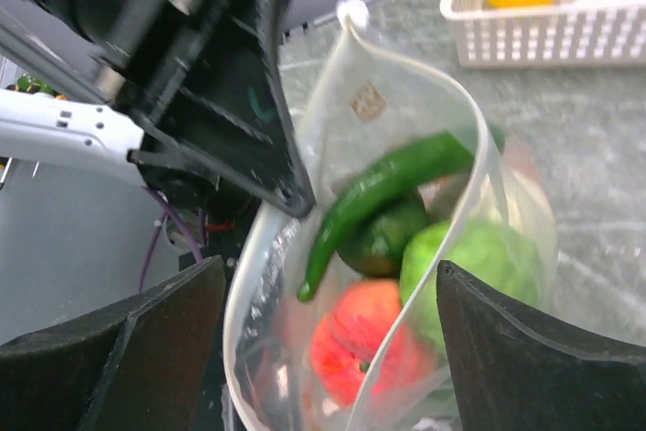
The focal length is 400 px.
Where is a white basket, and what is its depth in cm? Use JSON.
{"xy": [640, 32], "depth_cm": 34.9}
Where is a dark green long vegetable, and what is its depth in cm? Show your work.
Location: (434, 156)
Edges: (309, 258), (455, 138)
Span in the image = √((455 - 309)² + (258 - 138)²) = 189 px
Physical span ≈ 10.2 cm
Distance from the camera = focal length × physical span / span in the image = 400 × 10.2 / 189 = 21.6 cm
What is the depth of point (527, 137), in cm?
39.8
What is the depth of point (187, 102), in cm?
18.1
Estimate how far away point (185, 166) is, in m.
0.356
